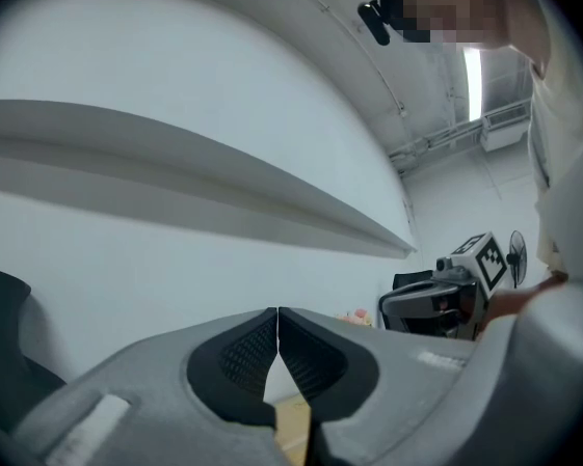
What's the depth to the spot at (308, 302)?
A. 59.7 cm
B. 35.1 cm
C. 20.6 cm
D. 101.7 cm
A.
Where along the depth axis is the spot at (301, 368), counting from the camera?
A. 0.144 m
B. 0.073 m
B.
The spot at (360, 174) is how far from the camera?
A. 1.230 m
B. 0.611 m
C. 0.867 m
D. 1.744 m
C.
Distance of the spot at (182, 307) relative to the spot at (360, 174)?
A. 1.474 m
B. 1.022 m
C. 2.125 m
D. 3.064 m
B.
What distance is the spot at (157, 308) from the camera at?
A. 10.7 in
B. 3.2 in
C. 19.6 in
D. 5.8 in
A.
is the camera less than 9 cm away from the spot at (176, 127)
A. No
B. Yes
A.
